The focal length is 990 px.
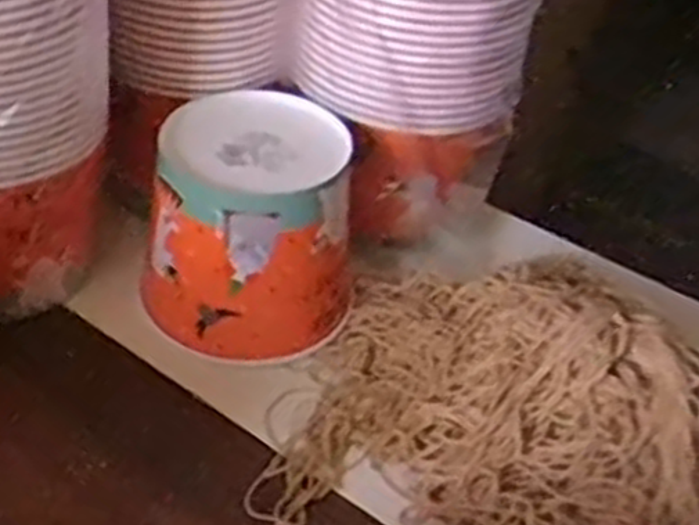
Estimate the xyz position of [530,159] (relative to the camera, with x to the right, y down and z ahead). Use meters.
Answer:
(0.159, -0.092, 0.949)

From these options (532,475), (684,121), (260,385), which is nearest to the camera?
(532,475)

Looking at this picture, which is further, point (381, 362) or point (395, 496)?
point (381, 362)

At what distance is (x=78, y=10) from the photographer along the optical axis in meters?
0.569

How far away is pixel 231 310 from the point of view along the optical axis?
684 mm

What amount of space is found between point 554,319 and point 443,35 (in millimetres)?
207

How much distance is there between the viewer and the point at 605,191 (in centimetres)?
91.5

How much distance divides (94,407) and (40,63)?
229 millimetres

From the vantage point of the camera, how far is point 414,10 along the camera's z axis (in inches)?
27.26

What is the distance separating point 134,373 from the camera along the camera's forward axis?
2.231ft

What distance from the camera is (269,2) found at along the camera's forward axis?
702mm

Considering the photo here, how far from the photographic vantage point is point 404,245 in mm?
814

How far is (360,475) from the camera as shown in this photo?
0.648 metres

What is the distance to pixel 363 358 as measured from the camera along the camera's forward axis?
28.16 inches

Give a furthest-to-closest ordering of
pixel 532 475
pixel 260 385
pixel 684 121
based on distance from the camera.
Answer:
pixel 684 121 > pixel 260 385 > pixel 532 475

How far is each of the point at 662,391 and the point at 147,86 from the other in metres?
0.402

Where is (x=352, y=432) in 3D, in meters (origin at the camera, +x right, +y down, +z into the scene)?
(0.001, 0.113, 0.671)

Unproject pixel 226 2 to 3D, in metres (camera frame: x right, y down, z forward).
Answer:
(-0.086, -0.182, 0.696)

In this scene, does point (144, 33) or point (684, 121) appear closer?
point (144, 33)

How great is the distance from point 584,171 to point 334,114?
274 millimetres

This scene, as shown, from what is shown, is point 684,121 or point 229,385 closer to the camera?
point 229,385

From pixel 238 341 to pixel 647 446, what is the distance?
26.7 centimetres

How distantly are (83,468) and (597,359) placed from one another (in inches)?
13.06
